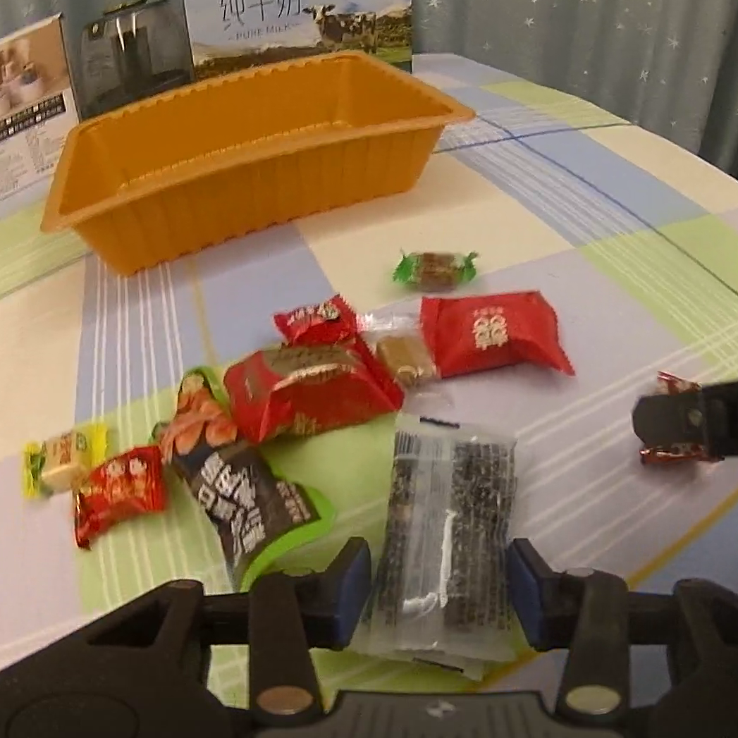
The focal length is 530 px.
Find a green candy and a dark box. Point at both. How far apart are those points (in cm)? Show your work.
Green candy: pixel (436, 268), depth ≈ 25.7 cm
Dark box: pixel (129, 53), depth ≈ 37.8 cm
Difference in the image plane ≈ 45.2 cm
Depth difference = 37.8 - 25.7 = 12.1 cm
Total distance = sqrt(difference in the image plane^2 + depth difference^2) = sqrt(45.2^2 + 12.1^2) = 46.8 cm
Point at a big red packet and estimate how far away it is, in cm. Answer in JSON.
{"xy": [495, 332], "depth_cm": 21.4}
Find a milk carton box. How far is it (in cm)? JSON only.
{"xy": [312, 18], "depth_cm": 46.0}
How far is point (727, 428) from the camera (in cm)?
12.7
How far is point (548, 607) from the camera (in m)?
0.098
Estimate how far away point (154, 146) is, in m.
0.352
